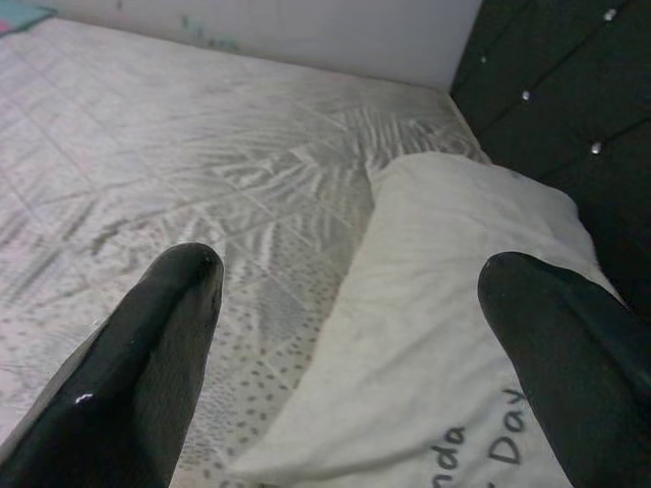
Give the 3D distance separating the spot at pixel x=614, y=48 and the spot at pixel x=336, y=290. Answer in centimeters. 60.9
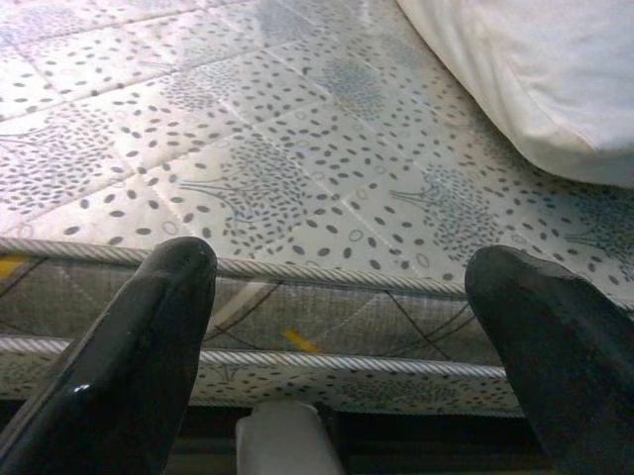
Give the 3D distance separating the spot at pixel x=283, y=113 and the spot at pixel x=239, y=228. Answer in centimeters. 13.5
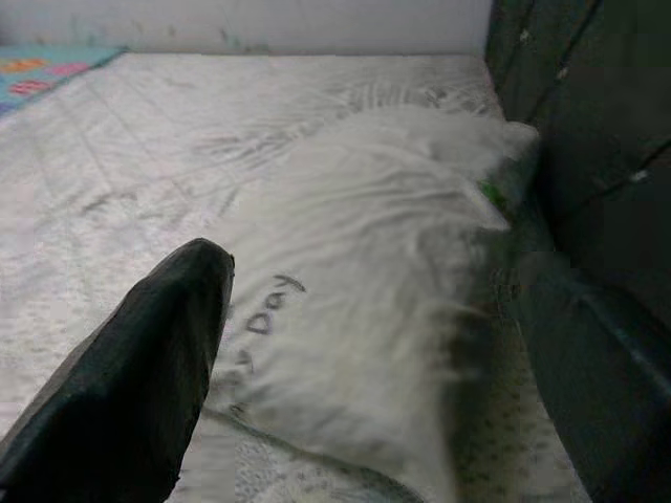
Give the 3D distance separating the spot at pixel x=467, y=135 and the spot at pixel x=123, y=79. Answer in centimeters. 112.7
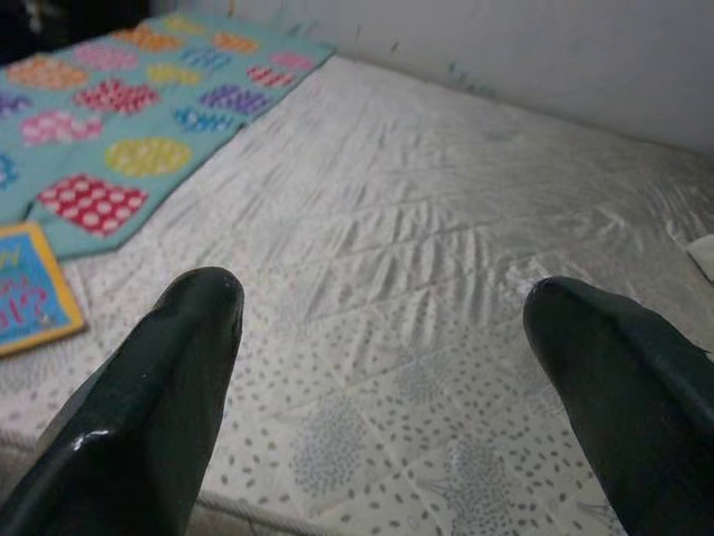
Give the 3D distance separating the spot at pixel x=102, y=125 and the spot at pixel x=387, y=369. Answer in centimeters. 65.1
